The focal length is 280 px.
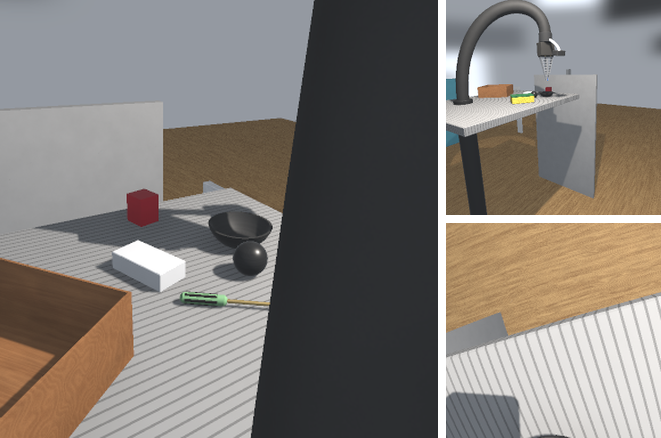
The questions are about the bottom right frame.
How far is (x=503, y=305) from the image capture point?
1.251 meters

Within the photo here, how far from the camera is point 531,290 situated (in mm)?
1207

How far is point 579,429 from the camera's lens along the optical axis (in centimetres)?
24.5

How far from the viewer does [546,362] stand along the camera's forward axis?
0.780ft

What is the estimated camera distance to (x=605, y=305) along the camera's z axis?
45.37 inches

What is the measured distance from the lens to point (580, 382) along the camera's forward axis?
9.25 inches

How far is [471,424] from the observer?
0.886ft

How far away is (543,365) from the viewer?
0.239 meters
